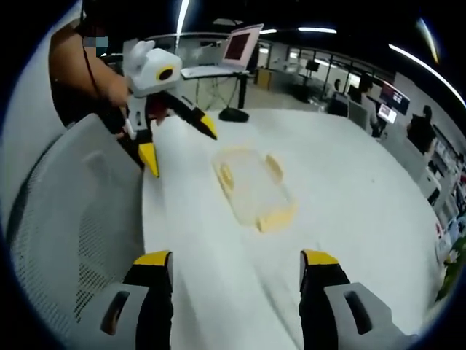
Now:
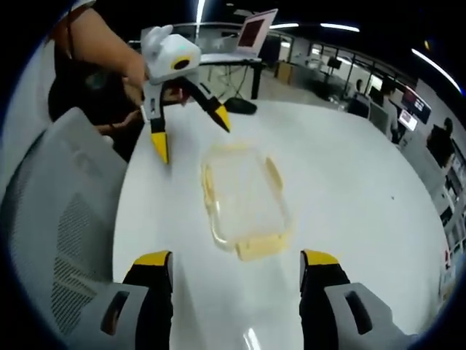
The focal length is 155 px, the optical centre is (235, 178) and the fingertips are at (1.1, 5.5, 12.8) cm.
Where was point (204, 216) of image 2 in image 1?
[224, 206]
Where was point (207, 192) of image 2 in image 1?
[225, 184]
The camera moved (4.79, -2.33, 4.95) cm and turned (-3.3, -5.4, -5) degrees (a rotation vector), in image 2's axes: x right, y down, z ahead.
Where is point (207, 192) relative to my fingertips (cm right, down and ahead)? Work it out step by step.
Match in image 1: (225, 184)
Lens distortion: small
Corrected for the turn = (225, 184) rotated by (3.3, 5.4, 5) degrees = (240, 175)
Shift in x = 240 - 207 = 33 px
Pixels from centre = 240 - 235 = 5 px
Depth = (focal length * move right - pixels from centre * move ahead) / shift = (155 * 4.79 - 5 * 4.95) / 33 = (742.45 - 24.75) / 33 = 717.7 / 33 = 21.7 cm
Right of the camera = (x - centre x) * depth / focal length = (207 - 235) * 21.7 / 155 = -3.9 cm
Down from the camera = (y - centre y) * depth / focal length = (192 - 178) * 21.7 / 155 = 2.0 cm
From the fingertips = (right, down, depth) - fingertips = (-3.9, 2.0, 21.7) - (1.1, 5.5, 12.8) = (-5.0, -3.5, 8.9) cm
Between the fingers? no
